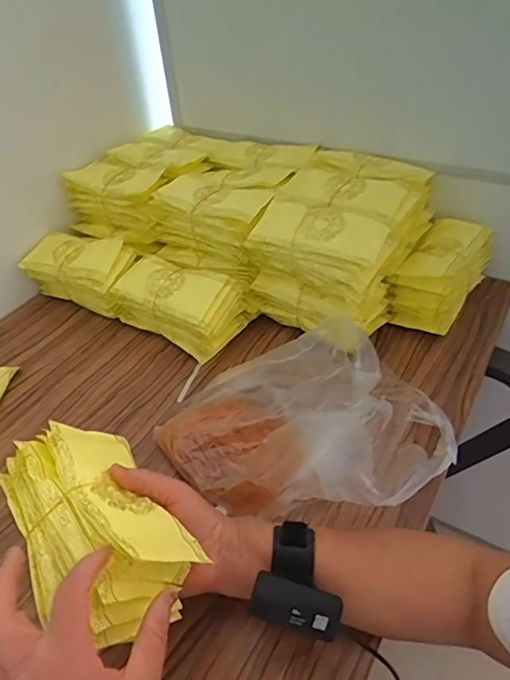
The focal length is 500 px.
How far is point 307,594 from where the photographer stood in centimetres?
38.6

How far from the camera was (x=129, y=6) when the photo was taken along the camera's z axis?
0.833 metres

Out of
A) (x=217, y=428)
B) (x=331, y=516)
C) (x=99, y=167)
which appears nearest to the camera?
(x=331, y=516)

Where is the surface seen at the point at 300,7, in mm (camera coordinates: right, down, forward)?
(70, -508, 759)

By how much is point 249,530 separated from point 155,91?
2.695ft

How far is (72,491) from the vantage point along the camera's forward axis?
398 millimetres

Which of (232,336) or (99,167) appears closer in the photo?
(232,336)

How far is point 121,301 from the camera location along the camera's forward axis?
0.734 m

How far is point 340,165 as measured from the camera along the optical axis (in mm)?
752

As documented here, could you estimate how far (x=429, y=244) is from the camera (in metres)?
0.738

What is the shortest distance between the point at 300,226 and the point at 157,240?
0.881 feet

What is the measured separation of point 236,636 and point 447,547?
0.194 m

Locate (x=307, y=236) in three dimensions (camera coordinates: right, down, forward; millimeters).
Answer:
(67, -130, 625)

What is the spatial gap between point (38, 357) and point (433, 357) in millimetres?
567

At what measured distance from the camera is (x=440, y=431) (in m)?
0.569

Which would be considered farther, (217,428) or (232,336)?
(232,336)

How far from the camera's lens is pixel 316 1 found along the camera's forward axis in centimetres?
72.7

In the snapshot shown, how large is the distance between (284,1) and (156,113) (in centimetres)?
30.5

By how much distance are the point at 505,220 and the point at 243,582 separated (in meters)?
0.786

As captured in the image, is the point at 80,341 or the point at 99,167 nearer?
the point at 80,341

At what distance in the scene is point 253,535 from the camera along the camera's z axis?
0.433m

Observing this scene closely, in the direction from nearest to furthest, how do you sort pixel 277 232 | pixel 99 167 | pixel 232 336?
1. pixel 277 232
2. pixel 232 336
3. pixel 99 167

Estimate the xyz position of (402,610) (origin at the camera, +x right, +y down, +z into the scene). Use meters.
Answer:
(0.119, 0.217, 0.398)
